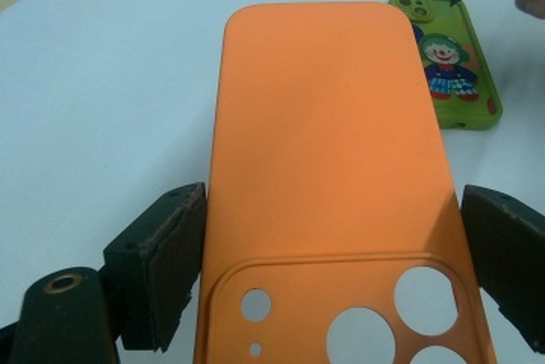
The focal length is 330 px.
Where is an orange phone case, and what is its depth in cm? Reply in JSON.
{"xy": [333, 213], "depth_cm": 8.5}
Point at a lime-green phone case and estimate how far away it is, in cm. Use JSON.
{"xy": [465, 97], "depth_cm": 26.2}
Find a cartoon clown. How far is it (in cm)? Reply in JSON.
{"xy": [450, 78], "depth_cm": 27.0}
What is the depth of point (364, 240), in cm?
8.2
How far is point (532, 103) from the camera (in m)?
0.281
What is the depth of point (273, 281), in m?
0.078
